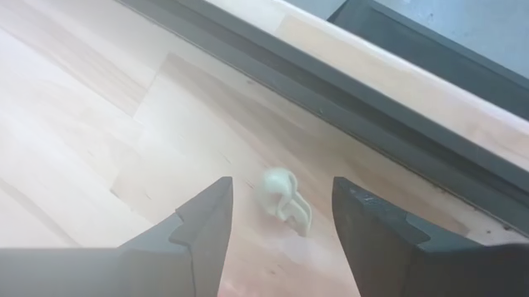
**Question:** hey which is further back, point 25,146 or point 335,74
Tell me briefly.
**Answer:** Point 25,146.

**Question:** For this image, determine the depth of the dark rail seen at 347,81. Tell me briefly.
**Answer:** The camera is 111 mm from the dark rail seen at 347,81.

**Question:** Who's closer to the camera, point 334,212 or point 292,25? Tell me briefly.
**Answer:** Point 334,212 is closer.

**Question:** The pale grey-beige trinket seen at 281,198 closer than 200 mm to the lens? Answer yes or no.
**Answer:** yes

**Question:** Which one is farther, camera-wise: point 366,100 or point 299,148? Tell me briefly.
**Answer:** I'd go with point 299,148.

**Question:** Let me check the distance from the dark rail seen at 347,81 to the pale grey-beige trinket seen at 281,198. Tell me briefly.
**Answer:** Roughly 59 mm in a straight line.

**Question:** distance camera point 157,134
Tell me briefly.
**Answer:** Around 150 mm.

